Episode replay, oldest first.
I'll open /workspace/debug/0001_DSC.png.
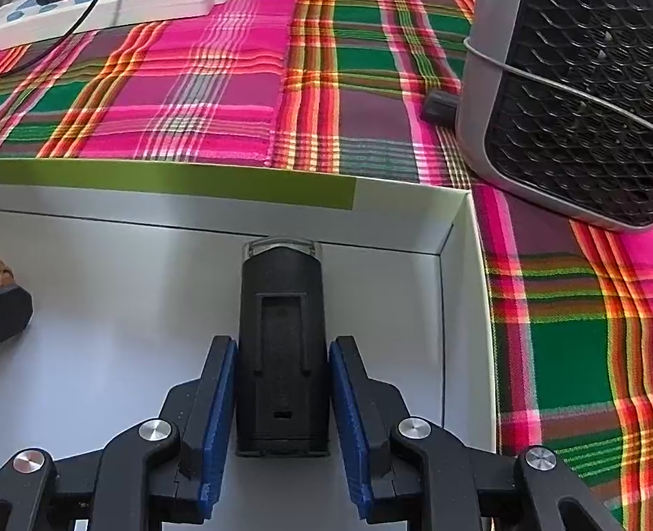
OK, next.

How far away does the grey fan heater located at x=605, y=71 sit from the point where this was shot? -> 0.112 metres.
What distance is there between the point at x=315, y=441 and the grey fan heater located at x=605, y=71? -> 0.149 metres.
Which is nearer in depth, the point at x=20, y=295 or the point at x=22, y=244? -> The point at x=20, y=295.
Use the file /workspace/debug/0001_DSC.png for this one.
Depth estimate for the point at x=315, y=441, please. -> 0.102 metres.
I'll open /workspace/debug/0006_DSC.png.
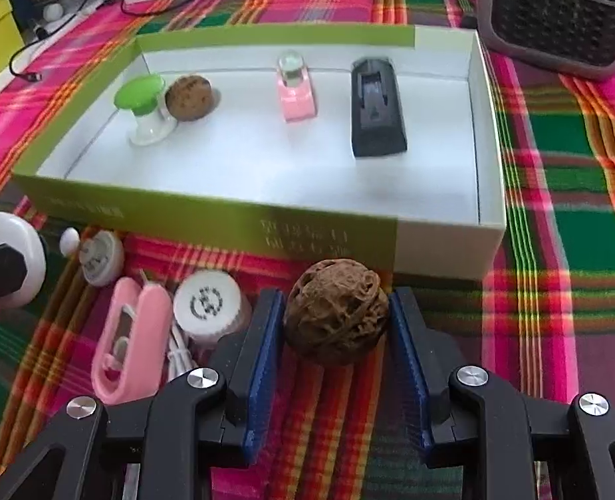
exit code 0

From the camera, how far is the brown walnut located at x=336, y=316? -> 0.106 metres.
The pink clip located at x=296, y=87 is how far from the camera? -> 0.207 metres.
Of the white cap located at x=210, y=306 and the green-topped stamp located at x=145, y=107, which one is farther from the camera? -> The green-topped stamp.
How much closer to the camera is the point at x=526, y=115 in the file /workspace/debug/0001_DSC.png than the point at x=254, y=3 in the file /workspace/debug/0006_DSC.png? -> 0.205 metres.
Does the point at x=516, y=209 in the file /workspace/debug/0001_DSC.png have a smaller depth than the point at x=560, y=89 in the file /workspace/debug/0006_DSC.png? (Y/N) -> Y.
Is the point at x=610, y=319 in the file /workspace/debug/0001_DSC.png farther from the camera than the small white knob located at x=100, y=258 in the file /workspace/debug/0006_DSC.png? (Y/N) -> N.
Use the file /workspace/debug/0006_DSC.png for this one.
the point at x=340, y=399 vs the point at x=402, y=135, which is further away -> The point at x=402, y=135.
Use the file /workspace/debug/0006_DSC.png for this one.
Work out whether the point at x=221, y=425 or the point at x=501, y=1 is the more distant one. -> The point at x=501, y=1.
